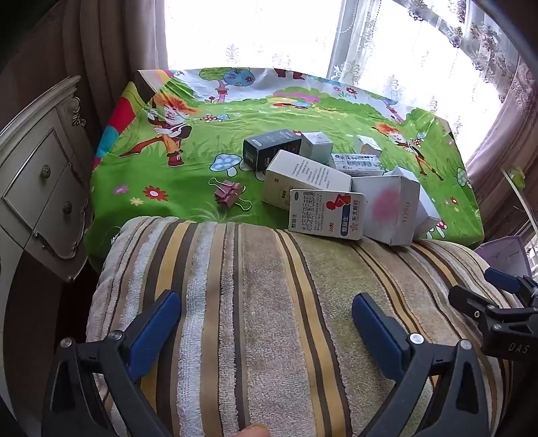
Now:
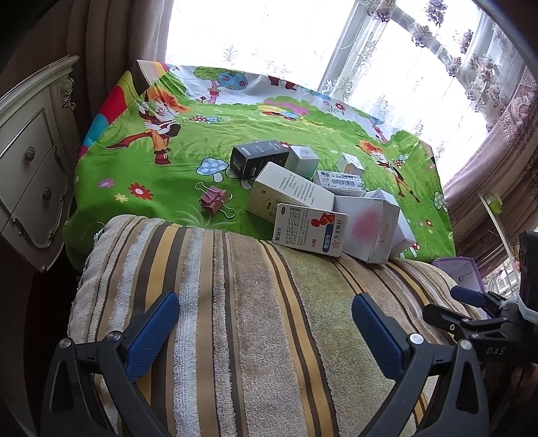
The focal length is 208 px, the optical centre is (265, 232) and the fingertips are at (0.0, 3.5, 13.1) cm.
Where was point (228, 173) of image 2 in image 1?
[242, 167]
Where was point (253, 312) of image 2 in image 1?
[262, 304]
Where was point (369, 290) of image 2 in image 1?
[393, 275]
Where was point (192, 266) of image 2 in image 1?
[201, 259]
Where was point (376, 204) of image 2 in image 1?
[393, 182]
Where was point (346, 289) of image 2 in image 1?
[367, 275]
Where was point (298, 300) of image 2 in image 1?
[312, 289]
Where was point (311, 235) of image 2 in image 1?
[327, 219]
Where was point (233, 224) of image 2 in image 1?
[249, 216]
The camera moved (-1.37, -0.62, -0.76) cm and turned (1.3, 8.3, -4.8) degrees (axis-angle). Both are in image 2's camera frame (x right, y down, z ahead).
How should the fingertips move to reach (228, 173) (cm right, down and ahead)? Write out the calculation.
Match in image 1: (242, 167)
Lens distortion: small
Without the rotation = (242, 167) rotated by (-1.3, -8.3, 4.8) degrees = (217, 168)
Shift in x = 217 - 228 = -11 px
Pixels from centre = 217 - 265 = -48 px
Depth = (focal length · move right - pixels from centre · move ahead) / shift = (208 · (-1.37) - (-48) · (-0.76)) / (-11) = (-284.96 - 36.48) / (-11) = -321.44 / (-11) = 29.2 cm
Right of the camera ≈ -5.4 cm
Down from the camera ≈ -8.6 cm
From the fingertips = (right, down, depth) - fingertips = (-5.4, -8.6, 29.2) - (0.0, 3.5, 13.1) = (-5.4, -12.1, 16.1) cm
Is that point where the fingertips would close? no
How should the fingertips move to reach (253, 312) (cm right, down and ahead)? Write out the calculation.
Match in image 1: (262, 304)
Lens distortion: small
Without the rotation = (262, 304) rotated by (-1.3, -8.3, 4.8) degrees = (225, 309)
Shift in x = 225 - 253 = -28 px
Pixels from centre = 225 - 265 = -40 px
Depth = (focal length · move right - pixels from centre · move ahead) / shift = (208 · (-1.37) - (-40) · (-0.76)) / (-28) = (-284.96 - 30.4) / (-28) = -315.36 / (-28) = 11.3 cm
Right of the camera ≈ -0.7 cm
Down from the camera ≈ 4.6 cm
From the fingertips = (right, down, depth) - fingertips = (-0.7, 4.6, 11.3) - (0.0, 3.5, 13.1) = (-0.7, 1.1, -1.8) cm
Is that point where the fingertips would close? yes
